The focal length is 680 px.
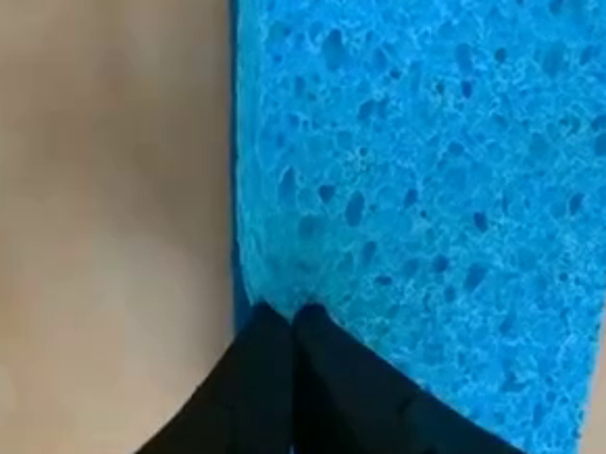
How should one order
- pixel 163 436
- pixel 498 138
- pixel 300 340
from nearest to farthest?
pixel 163 436 < pixel 300 340 < pixel 498 138

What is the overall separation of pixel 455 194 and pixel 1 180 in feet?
0.24

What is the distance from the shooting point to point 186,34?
99 mm

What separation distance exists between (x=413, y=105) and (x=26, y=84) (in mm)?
58

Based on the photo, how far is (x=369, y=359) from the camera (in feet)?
0.28

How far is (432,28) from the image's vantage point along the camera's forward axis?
0.10 m

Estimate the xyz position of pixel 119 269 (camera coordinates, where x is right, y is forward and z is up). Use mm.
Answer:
(-32, 114, -7)

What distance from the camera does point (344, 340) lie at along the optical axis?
0.09 metres

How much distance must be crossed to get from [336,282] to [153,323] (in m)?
0.04

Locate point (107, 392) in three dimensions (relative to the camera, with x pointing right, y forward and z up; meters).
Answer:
(-0.037, 0.125, -0.032)

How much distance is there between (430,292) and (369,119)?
0.03 meters

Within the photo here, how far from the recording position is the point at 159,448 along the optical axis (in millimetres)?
62

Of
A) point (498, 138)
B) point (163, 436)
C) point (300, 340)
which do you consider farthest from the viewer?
point (498, 138)

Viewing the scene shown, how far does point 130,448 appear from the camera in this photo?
134 mm

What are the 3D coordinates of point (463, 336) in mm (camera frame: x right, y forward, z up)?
(28, 123, -19)

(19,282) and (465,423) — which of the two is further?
(19,282)

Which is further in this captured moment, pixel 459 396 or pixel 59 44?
pixel 459 396

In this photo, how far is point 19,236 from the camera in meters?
0.10

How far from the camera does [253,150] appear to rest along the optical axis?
0.10 metres

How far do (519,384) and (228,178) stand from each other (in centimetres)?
6.7

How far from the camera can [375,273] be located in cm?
11.3

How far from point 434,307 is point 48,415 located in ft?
0.24
